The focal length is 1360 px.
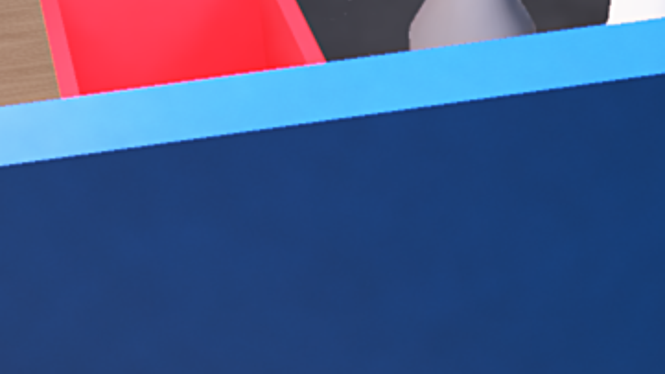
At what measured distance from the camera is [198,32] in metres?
1.226

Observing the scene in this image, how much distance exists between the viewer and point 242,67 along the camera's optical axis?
126.0 cm

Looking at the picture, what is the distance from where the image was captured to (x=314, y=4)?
1.447 m

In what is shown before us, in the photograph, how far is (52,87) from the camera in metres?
2.605

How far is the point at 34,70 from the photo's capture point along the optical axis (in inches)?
104.52

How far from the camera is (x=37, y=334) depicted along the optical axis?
28.7cm

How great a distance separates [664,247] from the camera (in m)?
0.299

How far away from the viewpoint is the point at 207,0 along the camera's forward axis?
1210 millimetres

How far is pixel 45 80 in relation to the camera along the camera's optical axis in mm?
2627

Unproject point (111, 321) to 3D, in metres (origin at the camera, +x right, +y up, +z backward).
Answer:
(-0.047, -0.029, -0.288)
